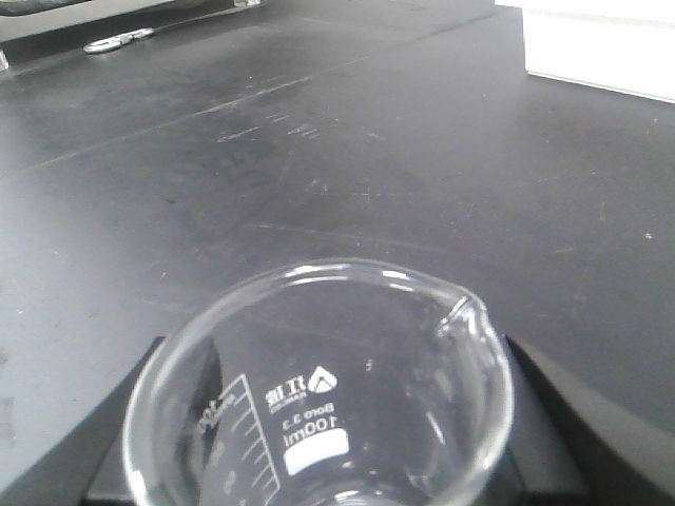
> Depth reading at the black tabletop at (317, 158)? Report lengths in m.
0.349
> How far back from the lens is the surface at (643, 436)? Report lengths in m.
0.073
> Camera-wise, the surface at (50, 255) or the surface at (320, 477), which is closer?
surface at (320, 477)
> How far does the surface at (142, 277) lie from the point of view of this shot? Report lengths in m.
0.258
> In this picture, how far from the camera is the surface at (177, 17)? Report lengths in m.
0.738
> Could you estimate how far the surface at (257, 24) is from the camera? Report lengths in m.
0.734
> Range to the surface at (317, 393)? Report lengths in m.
0.124
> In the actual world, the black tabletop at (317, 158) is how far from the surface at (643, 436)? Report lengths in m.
0.293
